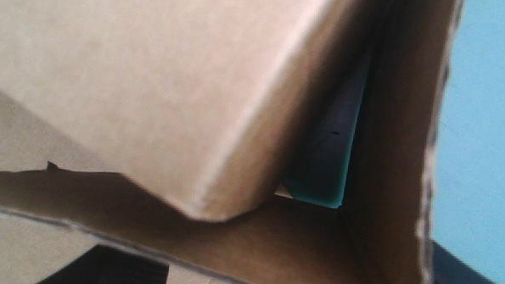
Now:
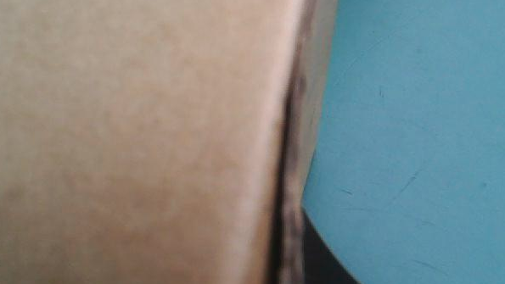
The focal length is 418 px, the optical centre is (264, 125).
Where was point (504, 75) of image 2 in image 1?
out of view
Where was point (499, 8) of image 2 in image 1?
out of view
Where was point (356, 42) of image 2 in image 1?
out of view
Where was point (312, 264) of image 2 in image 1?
on the gripper
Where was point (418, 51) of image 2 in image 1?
out of view
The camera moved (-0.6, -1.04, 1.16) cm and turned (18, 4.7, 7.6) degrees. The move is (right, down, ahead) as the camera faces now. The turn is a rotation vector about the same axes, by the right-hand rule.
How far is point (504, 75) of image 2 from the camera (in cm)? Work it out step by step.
Match in image 1: out of view, so can't triangulate
Depth ≈ 25.3 cm
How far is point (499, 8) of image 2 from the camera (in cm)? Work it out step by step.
Match in image 1: out of view, so can't triangulate
Depth ≈ 26.8 cm
